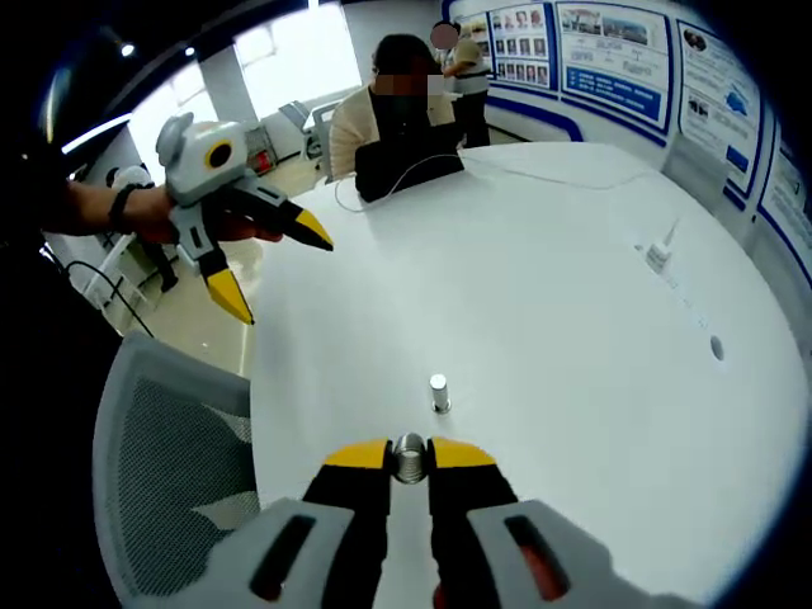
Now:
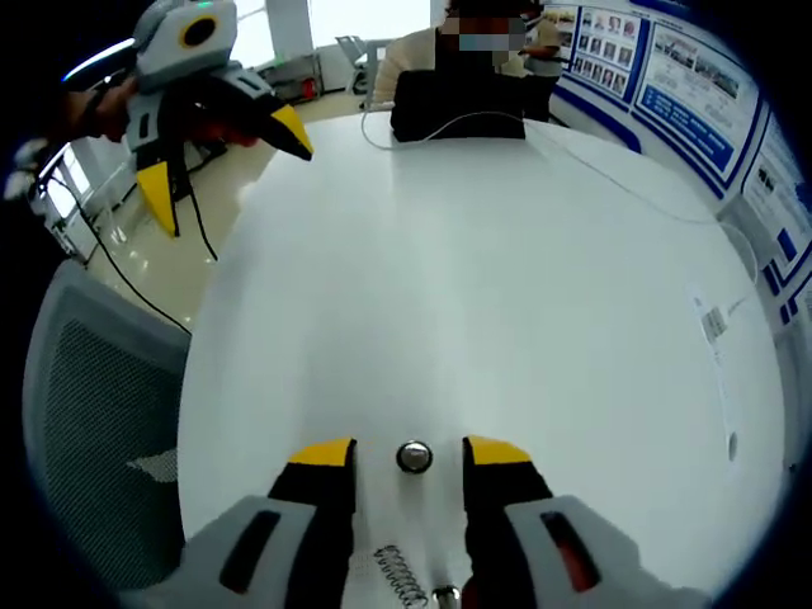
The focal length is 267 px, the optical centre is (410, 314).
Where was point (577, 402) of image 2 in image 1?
[545, 348]
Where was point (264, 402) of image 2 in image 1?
[326, 407]
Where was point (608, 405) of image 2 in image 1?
[571, 344]
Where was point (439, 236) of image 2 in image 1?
[418, 268]
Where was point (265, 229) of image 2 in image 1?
[287, 293]
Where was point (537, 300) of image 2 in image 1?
[496, 290]
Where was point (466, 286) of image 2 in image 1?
[444, 295]
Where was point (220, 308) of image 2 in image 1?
[270, 356]
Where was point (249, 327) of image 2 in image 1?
[299, 362]
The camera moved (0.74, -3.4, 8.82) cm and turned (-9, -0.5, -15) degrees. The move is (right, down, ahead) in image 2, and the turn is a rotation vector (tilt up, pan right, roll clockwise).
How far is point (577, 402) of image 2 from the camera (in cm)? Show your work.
Same point in image 1: (545, 348)
Lens distortion: too large to triangulate
Estimated depth ~ 15.8 cm
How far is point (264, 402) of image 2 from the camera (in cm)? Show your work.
Same point in image 1: (326, 407)
Lens distortion: too large to triangulate
Estimated depth ~ 16.1 cm
